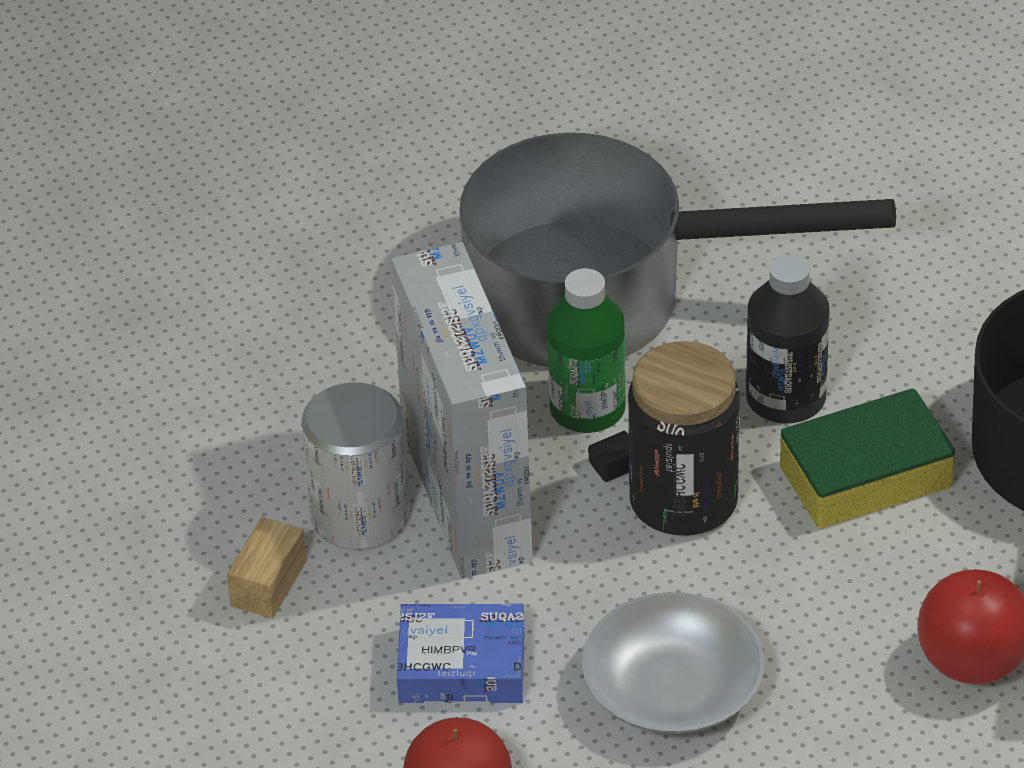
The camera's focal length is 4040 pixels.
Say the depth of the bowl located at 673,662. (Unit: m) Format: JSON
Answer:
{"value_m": 2.92}
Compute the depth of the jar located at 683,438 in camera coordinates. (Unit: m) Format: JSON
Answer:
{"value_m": 2.93}
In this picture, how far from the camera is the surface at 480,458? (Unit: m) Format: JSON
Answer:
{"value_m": 2.90}
